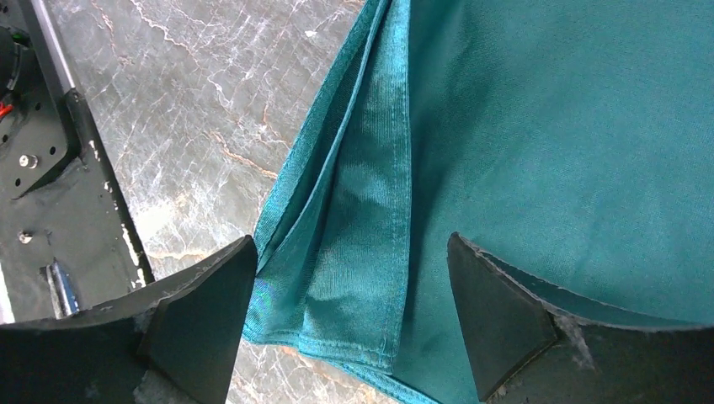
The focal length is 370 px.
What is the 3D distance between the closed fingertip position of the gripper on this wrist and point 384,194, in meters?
0.03

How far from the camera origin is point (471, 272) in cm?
12.0

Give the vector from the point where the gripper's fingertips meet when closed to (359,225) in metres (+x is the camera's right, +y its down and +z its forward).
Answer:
(0.004, -0.006, 0.023)

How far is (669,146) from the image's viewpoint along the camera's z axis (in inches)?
5.50

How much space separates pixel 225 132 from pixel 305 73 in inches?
2.33

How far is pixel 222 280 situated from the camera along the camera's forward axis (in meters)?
0.11

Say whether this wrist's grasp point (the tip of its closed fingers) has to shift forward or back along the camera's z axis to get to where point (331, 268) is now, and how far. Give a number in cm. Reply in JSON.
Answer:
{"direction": "forward", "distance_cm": 2.7}

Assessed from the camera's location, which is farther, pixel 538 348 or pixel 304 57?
pixel 304 57

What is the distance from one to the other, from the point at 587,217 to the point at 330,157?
0.366ft

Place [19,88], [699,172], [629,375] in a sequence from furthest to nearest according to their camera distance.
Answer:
[19,88]
[699,172]
[629,375]

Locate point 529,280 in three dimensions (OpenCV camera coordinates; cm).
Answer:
(4.7, 2.1, 9.8)

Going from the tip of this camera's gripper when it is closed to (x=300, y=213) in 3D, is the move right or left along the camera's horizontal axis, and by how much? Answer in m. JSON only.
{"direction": "left", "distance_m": 0.024}

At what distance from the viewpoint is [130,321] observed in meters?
0.07

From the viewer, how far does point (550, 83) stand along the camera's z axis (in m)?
0.16

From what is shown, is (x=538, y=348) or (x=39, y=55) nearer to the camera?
(x=538, y=348)

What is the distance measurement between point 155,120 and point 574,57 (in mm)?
238

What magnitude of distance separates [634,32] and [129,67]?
28.9cm

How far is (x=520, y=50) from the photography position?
0.528ft

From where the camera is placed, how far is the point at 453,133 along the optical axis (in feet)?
0.55

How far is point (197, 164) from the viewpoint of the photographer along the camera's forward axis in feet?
0.72

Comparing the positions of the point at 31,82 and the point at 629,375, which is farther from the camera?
the point at 31,82

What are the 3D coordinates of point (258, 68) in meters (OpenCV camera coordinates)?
(-0.056, -0.078, 0.211)

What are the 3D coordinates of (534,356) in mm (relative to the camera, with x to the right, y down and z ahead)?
(39, 33, 79)

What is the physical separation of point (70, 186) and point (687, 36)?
354 millimetres

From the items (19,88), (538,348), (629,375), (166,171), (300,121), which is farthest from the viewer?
(19,88)

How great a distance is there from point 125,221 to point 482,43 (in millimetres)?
235

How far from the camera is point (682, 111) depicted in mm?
140
